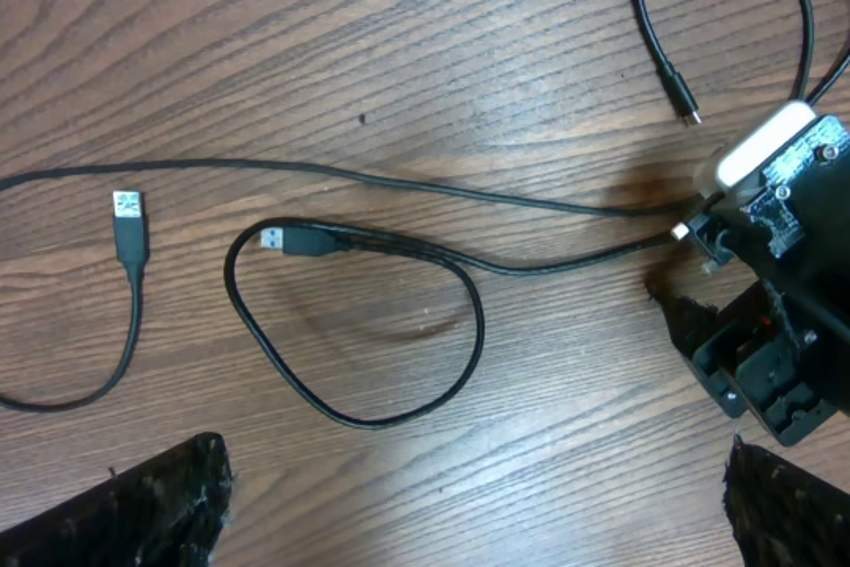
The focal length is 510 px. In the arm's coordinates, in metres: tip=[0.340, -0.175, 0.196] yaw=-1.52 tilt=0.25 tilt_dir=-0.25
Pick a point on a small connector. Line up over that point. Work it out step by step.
Small connector: pixel (129, 211)
Going straight down, the gripper lands at: (458, 266)
Offset right in the picture ≈ -0.173 m
Offset up in the picture ≈ 0.030 m
Picture right, in the arm's axes = (cos(yaw), sin(yaw)) = (cos(-1.52), sin(-1.52)) = (0.051, -0.999)
Picture up, in the arm's axes = (-sin(yaw), cos(yaw)) = (0.999, 0.051)
Move = offset right × picture right + offset up × picture up = -0.173 × (0.051, -0.999) + 0.030 × (0.999, 0.051) = (0.021, 0.174) m
New position = tip + move = (0.340, -0.175) + (0.021, 0.174) = (0.361, -0.001) m
Distance to move = √(0.021² + 0.174²) = 0.175 m
Lined up before the move (within 0.02 m)? 0.175 ≥ 0.02, so no
